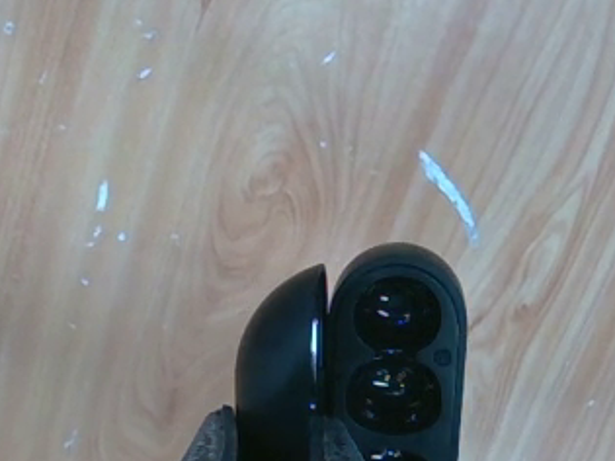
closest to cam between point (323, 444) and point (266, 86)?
The closer one is point (323, 444).
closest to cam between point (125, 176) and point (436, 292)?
The closer one is point (436, 292).
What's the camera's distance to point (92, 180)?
The camera is 10.1 in from point (92, 180).
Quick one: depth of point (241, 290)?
10.4 in from the camera.
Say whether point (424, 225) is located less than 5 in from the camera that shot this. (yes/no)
No.
